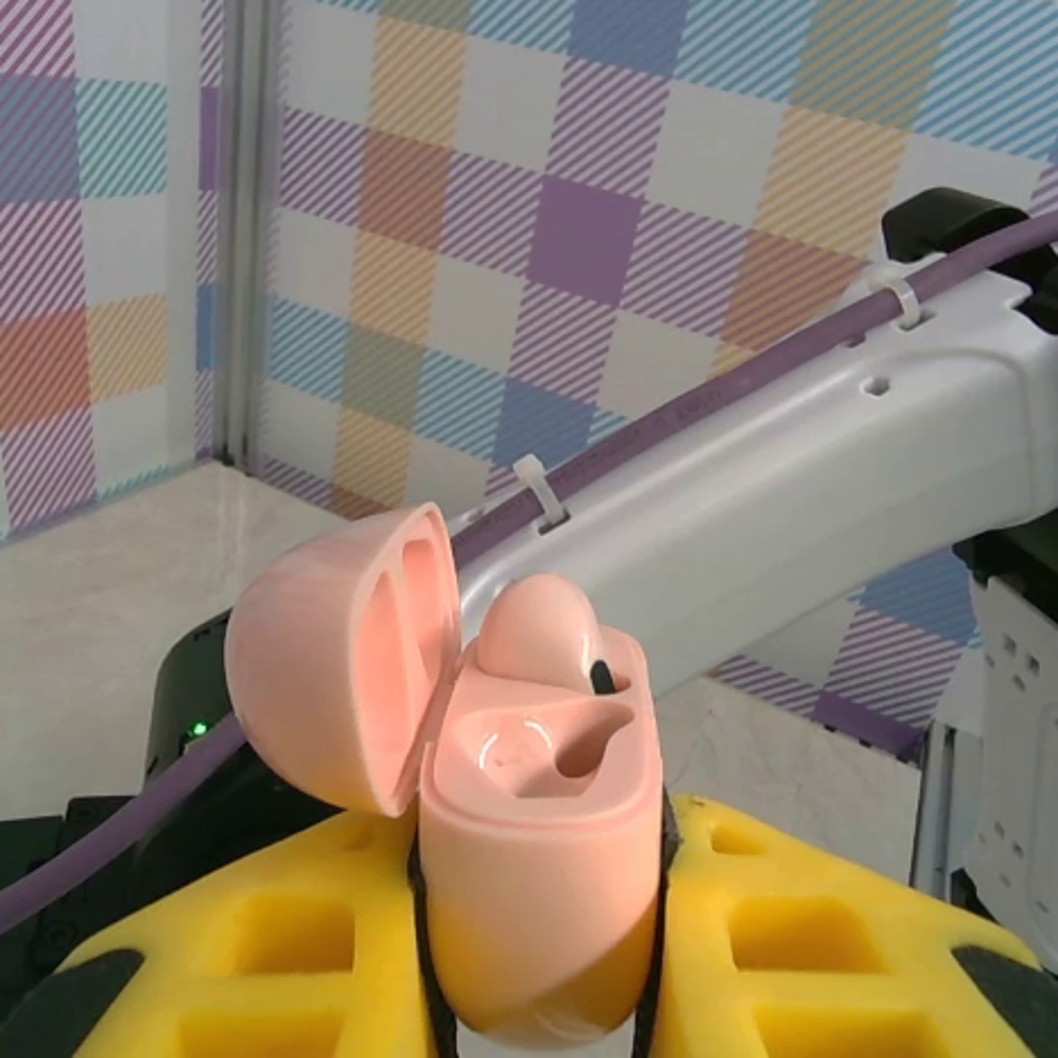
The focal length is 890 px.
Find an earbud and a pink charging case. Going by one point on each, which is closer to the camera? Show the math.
Earbud: at (539, 638), depth ≈ 8.8 cm
Pink charging case: at (358, 697), depth ≈ 6.5 cm
Compare the depths: 6.5 < 8.8
Closer: pink charging case
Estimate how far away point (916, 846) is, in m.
0.604
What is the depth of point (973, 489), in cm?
20.5
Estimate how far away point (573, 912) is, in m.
0.065
